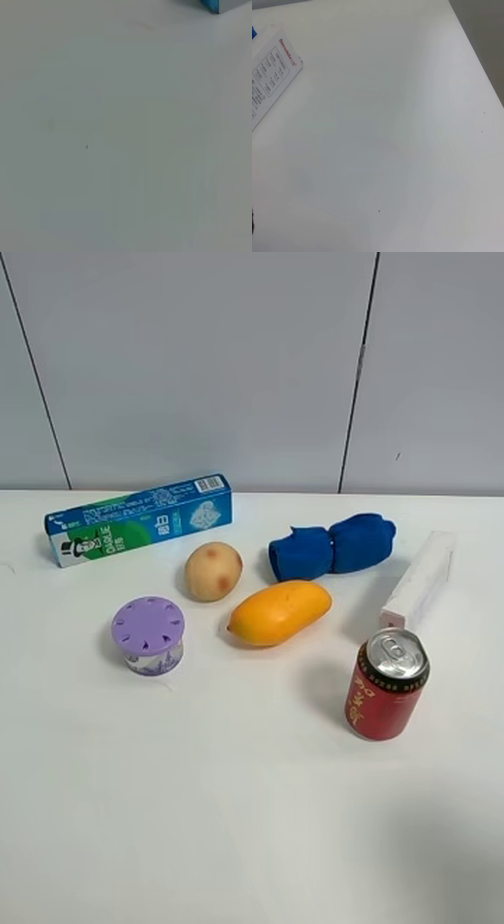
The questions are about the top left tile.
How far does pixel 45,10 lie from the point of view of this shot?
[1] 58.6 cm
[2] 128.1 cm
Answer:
[1] 58.6 cm
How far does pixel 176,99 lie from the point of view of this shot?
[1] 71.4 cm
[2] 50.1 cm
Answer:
[2] 50.1 cm
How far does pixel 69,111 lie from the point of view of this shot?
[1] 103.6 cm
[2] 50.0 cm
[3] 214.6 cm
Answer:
[2] 50.0 cm
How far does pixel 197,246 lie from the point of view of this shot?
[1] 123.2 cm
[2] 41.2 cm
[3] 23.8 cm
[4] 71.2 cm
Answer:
[2] 41.2 cm
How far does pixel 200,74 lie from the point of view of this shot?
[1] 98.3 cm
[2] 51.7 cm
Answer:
[2] 51.7 cm
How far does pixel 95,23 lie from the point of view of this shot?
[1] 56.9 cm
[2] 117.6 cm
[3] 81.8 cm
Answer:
[1] 56.9 cm
